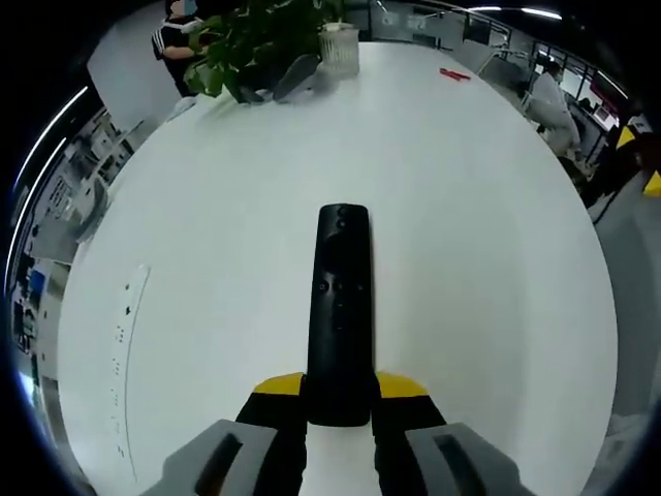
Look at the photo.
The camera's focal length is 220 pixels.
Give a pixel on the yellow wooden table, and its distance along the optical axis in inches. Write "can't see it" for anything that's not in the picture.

can't see it

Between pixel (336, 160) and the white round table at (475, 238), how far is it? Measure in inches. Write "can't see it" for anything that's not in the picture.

They're about 6.2 inches apart.

